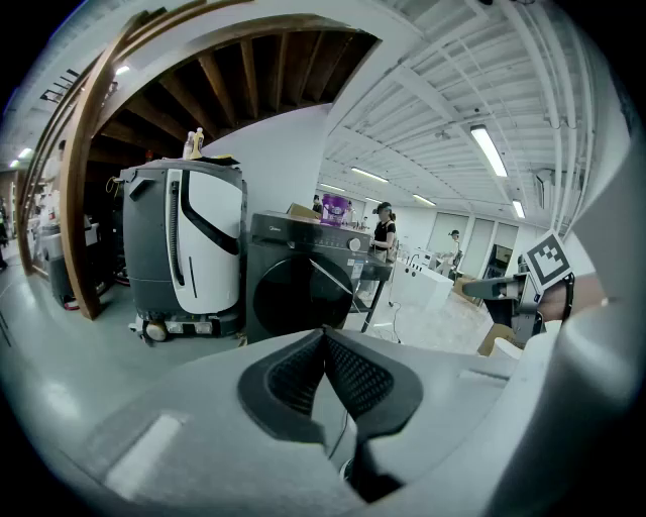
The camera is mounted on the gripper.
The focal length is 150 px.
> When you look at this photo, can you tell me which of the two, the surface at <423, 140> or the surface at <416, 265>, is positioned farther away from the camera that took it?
surface at <416, 265>
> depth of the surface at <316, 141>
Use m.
1.80
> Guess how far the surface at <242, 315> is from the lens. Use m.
0.92
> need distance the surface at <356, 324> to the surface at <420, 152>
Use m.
3.28
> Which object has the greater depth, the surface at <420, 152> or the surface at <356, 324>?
surface at <420, 152>
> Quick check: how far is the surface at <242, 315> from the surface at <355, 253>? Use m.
0.83
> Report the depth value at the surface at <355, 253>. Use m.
0.77
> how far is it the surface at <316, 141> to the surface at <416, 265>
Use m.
2.98
